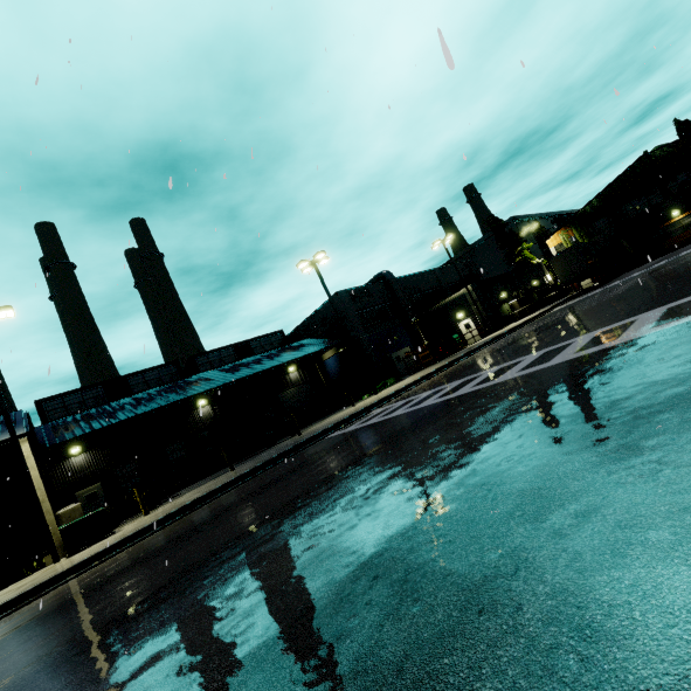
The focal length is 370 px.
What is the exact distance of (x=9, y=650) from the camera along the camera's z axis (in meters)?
5.85

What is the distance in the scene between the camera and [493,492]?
10.9 ft

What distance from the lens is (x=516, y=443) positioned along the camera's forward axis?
167 inches

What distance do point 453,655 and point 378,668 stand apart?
0.42 meters

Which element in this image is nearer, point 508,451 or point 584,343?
point 508,451

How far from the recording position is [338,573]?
3217 millimetres

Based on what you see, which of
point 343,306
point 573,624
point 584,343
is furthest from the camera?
point 343,306

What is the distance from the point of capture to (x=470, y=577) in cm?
234

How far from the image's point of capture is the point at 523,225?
220 ft

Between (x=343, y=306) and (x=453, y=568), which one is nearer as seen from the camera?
(x=453, y=568)

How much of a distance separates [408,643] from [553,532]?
112 centimetres

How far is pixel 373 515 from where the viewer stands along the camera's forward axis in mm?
4177

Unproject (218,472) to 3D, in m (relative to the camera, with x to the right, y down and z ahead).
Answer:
(-8.22, 8.25, 24.44)

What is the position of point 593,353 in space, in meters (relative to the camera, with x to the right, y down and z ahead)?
(4.68, 0.16, 7.00)

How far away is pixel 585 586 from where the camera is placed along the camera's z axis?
6.07 feet

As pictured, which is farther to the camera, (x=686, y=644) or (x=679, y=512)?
(x=679, y=512)

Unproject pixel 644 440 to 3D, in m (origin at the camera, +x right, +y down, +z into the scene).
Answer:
(2.38, 0.75, 2.96)

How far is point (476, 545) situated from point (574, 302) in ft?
97.8

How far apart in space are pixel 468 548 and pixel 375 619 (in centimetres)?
78

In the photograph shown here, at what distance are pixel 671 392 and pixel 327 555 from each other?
3705 millimetres

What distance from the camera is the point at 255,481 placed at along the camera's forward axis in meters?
12.1

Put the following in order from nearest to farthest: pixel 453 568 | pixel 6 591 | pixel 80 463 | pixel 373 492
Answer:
pixel 453 568 < pixel 373 492 < pixel 6 591 < pixel 80 463

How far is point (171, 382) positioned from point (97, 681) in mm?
34491
